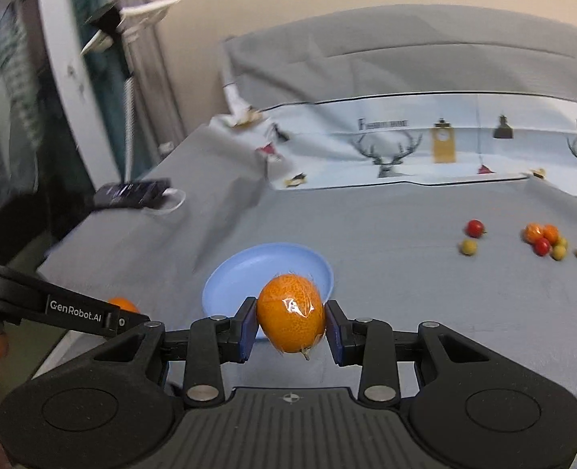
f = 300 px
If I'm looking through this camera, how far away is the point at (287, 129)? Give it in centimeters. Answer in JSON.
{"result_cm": 77.9}
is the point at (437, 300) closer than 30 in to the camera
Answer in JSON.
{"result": true}
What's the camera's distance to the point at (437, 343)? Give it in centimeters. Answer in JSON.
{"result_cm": 7.6}
